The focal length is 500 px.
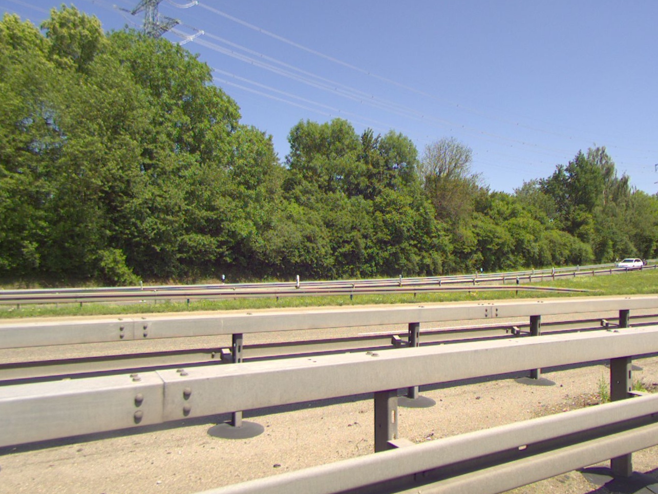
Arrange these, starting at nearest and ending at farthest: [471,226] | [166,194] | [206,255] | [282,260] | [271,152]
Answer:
1. [166,194]
2. [206,255]
3. [282,260]
4. [271,152]
5. [471,226]

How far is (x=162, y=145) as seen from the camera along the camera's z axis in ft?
114

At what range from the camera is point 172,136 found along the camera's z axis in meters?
37.6

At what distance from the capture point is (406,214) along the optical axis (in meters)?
48.5

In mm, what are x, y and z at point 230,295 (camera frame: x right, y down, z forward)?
(-4903, 2362, 25267)

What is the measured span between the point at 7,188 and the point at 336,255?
23909 mm

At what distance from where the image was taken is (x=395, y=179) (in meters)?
49.0

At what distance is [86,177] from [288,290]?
47.1ft

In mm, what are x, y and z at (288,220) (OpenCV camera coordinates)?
(-3360, -2129, 41799)

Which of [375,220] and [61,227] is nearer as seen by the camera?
[61,227]

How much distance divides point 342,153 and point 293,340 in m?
38.7

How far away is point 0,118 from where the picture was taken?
28.8m

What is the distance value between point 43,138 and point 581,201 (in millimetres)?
69557

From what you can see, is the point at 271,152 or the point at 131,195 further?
the point at 271,152

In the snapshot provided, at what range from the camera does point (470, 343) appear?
6.38 meters

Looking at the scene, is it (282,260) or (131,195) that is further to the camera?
(282,260)

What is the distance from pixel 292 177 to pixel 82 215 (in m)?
21.4

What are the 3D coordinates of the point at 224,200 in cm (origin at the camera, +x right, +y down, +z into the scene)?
(-757, -324, 3671)

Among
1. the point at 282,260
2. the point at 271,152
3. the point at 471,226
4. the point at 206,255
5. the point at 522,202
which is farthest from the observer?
the point at 522,202

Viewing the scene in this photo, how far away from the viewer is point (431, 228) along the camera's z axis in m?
50.8

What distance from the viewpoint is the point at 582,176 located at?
2853 inches

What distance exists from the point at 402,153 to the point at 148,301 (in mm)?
33750

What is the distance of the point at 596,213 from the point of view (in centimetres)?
7883
